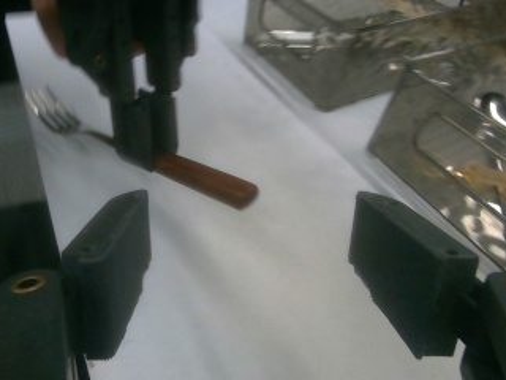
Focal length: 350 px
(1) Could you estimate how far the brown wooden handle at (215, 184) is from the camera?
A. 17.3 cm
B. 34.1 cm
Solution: A.
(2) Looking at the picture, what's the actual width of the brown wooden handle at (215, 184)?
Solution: 1.3 cm
